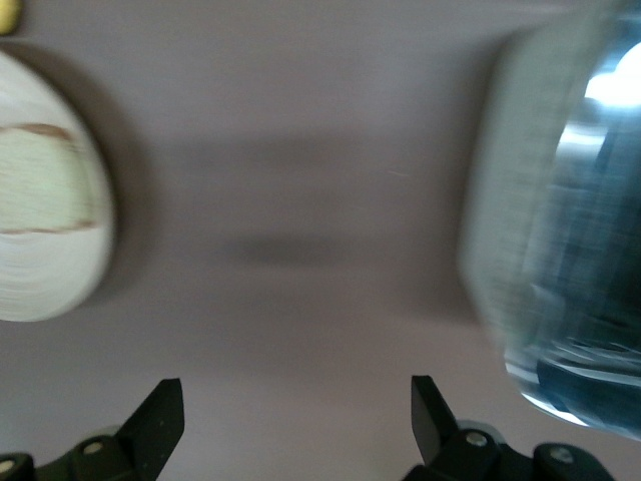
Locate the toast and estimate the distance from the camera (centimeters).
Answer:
[40, 184], 42.0 centimeters

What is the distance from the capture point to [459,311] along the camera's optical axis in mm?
398

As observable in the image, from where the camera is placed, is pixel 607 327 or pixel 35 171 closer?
pixel 607 327

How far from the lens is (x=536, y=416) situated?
0.42 metres

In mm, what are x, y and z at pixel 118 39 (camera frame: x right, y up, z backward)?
(-198, 196, -371)

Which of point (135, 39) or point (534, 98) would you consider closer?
point (534, 98)

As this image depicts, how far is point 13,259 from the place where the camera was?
0.46 meters

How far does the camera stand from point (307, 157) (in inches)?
14.80

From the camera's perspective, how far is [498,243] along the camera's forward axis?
343 mm

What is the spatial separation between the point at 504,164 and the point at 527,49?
9.2 cm

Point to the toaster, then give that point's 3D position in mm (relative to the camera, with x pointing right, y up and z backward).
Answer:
(561,230), at (131, 6, -211)

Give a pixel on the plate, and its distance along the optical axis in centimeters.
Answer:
(45, 282), 45.6 centimeters

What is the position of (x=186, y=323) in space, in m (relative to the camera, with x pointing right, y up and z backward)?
(-0.164, -0.098, -0.465)

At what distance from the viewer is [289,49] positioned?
13.67 inches

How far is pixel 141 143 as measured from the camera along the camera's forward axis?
40.1 cm

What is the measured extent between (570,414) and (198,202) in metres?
0.36

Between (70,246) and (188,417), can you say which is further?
(188,417)

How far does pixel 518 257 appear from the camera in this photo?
0.24 metres

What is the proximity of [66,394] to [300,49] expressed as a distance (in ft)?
1.81

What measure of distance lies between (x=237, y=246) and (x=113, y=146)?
16.8 cm
